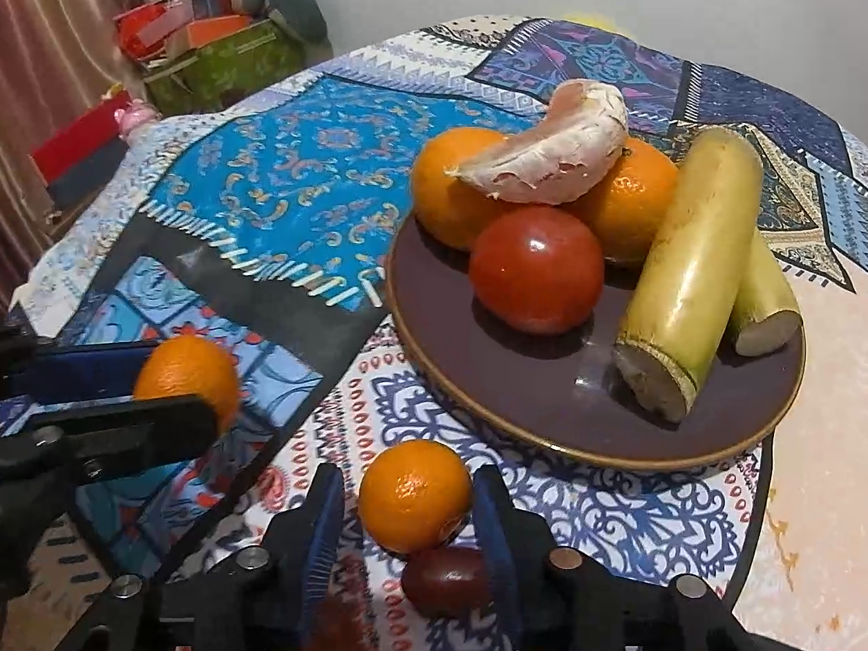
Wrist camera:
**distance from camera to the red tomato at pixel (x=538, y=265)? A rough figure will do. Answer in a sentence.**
The depth is 5 inches.

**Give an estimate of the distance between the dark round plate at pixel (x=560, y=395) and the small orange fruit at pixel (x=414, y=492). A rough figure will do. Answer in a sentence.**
I get 3 inches.

